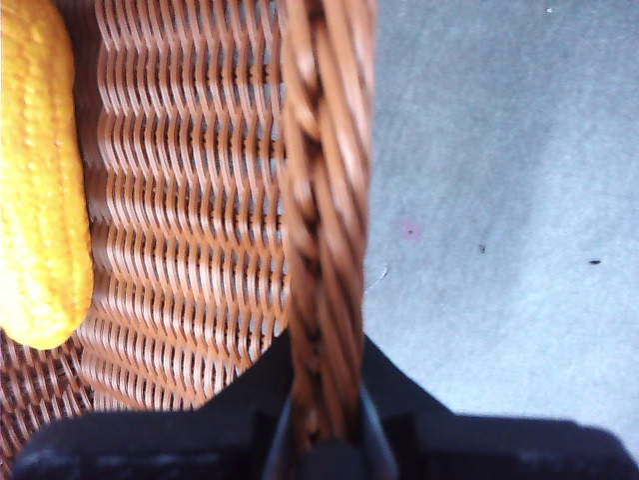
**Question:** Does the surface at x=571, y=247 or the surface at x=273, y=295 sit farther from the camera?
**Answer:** The surface at x=571, y=247 is farther.

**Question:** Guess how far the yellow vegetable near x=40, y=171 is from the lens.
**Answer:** It's about 18.5 cm away.

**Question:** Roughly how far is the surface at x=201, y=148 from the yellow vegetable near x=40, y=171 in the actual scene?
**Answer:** Around 6.9 cm, point to point.

